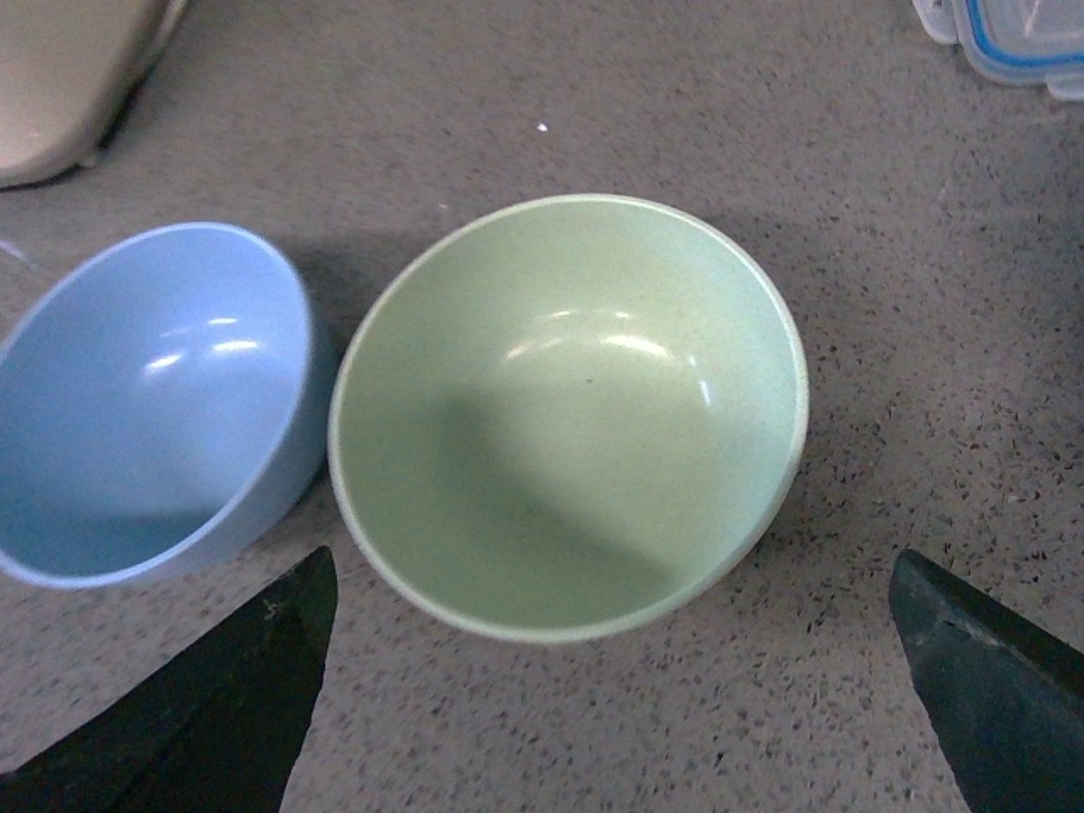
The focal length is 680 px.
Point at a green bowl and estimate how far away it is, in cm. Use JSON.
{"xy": [569, 405], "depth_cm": 23.6}
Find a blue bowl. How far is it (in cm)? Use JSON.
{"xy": [166, 380], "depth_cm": 27.8}
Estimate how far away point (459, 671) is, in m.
0.21
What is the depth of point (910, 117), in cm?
25.3
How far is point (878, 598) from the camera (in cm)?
19.3
